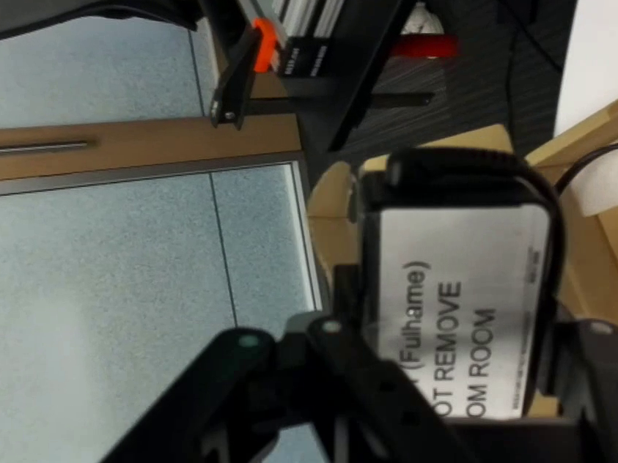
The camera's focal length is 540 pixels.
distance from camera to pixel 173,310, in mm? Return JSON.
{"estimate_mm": 2033}
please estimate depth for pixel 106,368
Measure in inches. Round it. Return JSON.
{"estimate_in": 76}
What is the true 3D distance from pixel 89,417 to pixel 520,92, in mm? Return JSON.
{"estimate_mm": 1715}
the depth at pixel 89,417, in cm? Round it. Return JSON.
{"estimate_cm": 189}
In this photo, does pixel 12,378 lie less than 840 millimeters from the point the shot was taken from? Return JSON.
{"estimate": false}
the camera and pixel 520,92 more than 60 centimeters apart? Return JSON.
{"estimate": true}
